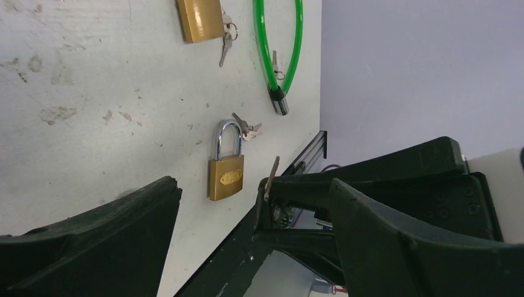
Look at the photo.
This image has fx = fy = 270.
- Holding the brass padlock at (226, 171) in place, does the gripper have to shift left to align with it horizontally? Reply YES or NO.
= YES.
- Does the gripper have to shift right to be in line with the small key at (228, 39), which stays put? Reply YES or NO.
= NO.
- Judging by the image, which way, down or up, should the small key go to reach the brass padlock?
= down
